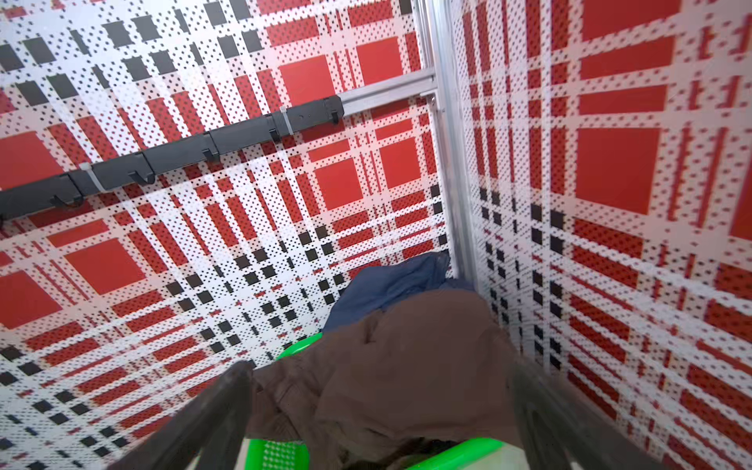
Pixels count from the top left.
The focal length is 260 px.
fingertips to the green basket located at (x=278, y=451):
0.391 m
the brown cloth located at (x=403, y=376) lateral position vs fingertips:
Right by 0.035 m
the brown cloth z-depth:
0.384 m
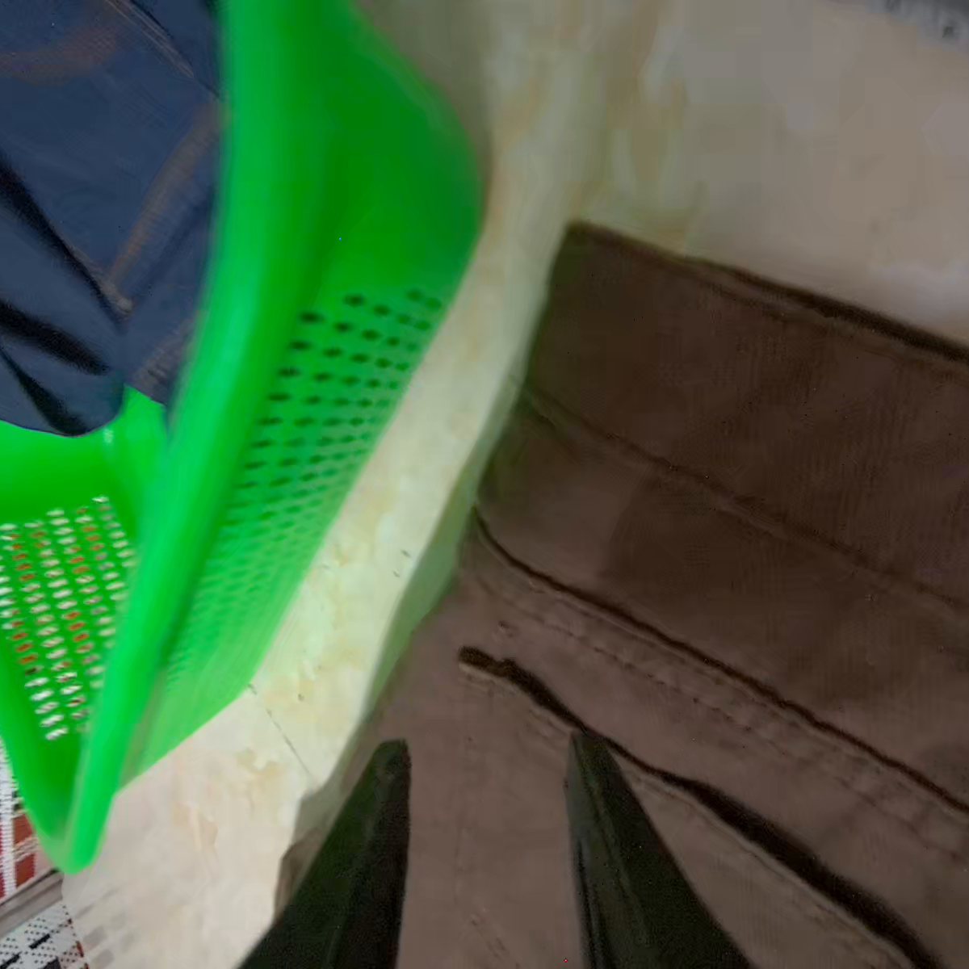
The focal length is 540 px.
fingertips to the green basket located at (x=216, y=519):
0.079 m
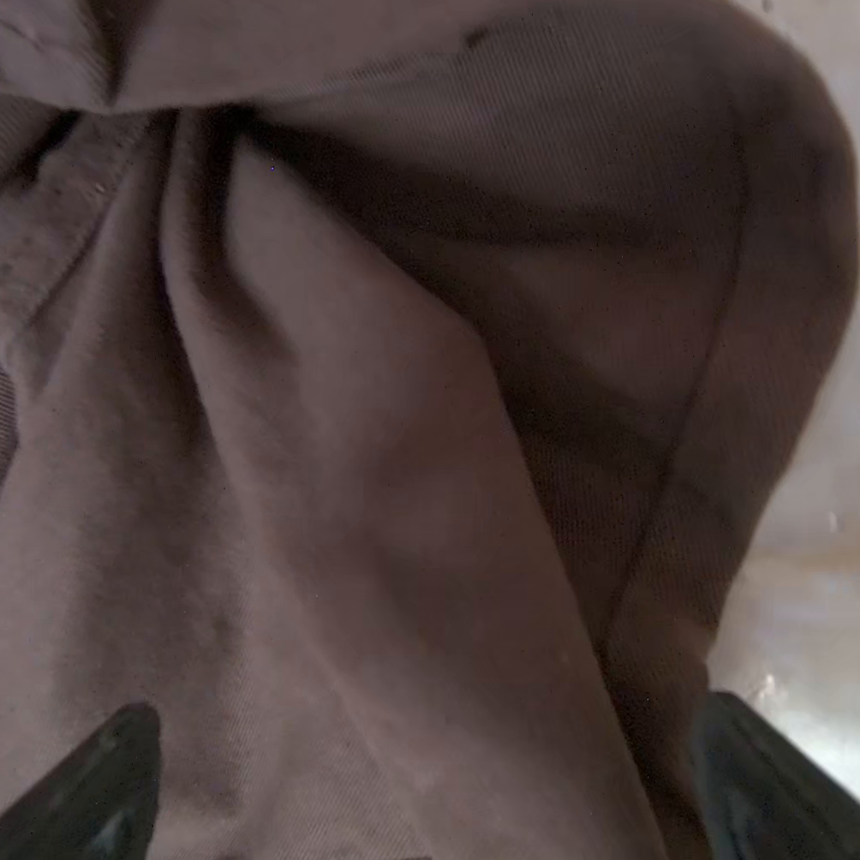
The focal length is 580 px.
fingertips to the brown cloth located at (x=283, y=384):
0.072 m
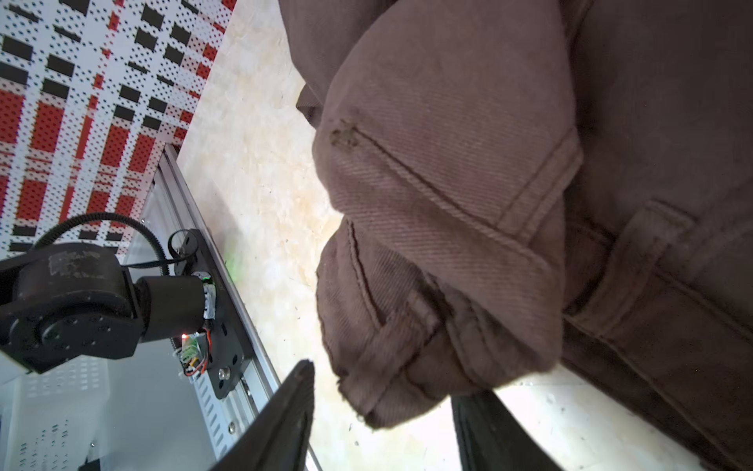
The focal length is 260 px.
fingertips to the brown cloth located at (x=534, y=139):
0.090 m
